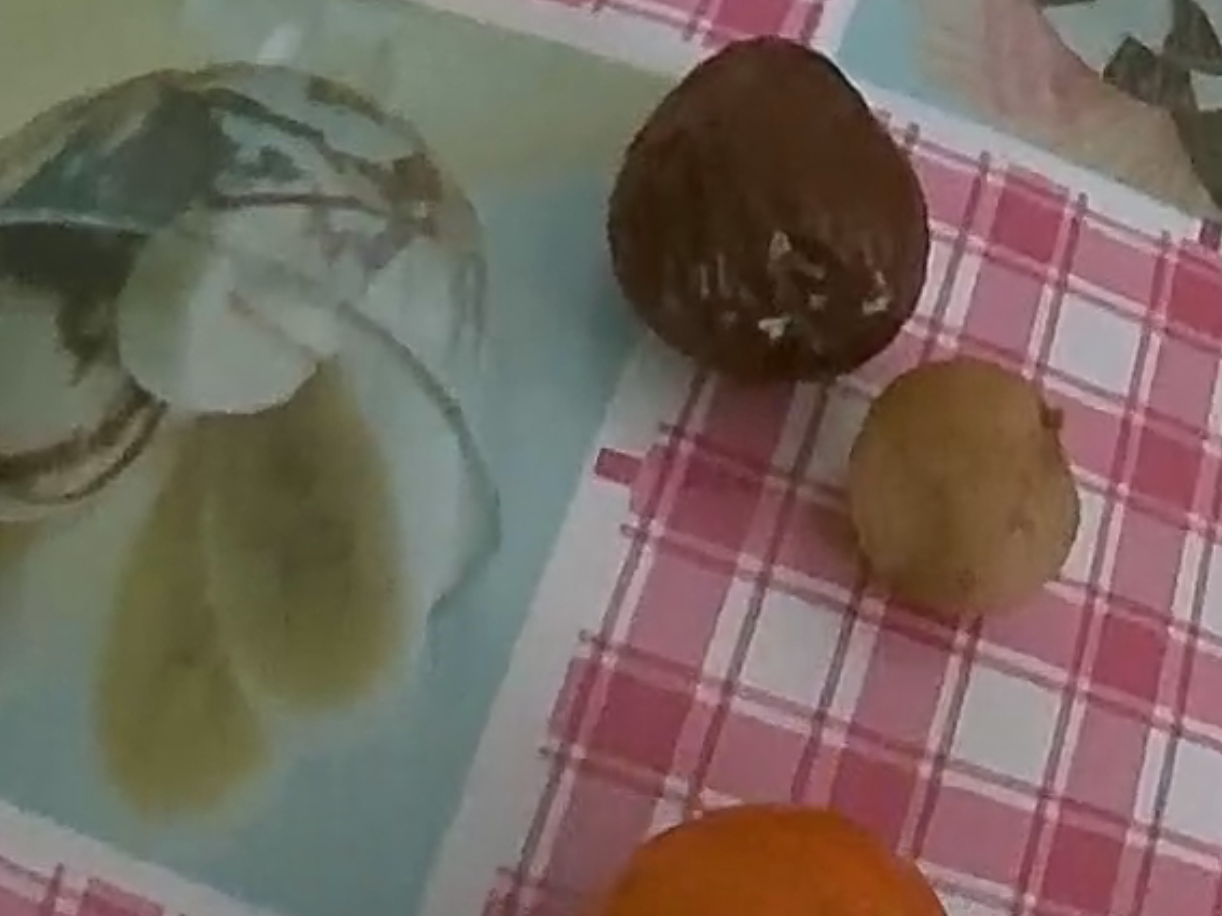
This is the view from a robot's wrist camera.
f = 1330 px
Should a rope on the small brown fruit near (957, 479) be pulled leftwards to centre it in the frame? yes
After mirroring the image top-to-bottom, is the small brown fruit near (957, 479) on the left or right side? right
